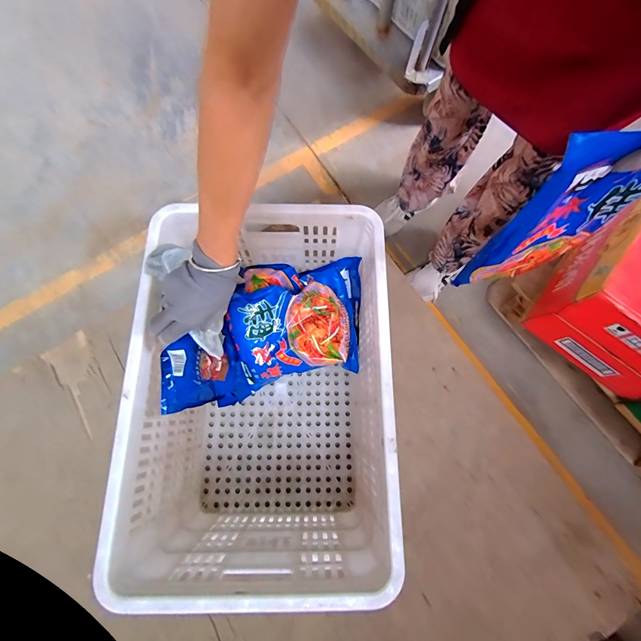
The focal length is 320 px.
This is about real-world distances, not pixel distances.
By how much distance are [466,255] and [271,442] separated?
2.133ft

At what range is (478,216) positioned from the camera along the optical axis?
0.698 m

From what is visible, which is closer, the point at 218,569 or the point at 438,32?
the point at 218,569

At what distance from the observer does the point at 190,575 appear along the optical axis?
40.4 centimetres

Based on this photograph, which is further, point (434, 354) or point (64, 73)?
point (64, 73)

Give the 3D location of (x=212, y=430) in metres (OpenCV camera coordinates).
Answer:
(-0.227, 0.233, 0.673)

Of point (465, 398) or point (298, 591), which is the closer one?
point (298, 591)

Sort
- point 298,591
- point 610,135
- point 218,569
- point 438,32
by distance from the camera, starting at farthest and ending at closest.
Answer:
point 438,32, point 218,569, point 298,591, point 610,135

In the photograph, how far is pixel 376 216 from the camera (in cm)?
48.8

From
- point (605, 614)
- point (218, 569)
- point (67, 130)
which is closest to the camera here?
point (218, 569)

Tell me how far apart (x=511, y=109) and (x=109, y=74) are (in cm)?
136.7

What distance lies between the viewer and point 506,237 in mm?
428

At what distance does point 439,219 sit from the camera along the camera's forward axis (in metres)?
0.950

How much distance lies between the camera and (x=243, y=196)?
1.138 feet

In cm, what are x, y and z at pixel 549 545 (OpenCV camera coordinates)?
(45.8, 44.9, 63.7)

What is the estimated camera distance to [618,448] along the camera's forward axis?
82.3 cm

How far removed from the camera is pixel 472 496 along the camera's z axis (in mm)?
647

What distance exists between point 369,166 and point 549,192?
2.551ft

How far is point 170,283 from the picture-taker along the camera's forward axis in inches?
16.44

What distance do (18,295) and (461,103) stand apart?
1233mm

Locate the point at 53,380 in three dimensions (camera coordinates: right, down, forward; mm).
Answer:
(-595, 133, 710)

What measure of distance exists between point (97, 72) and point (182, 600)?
1578 millimetres

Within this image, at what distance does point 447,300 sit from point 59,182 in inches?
49.53
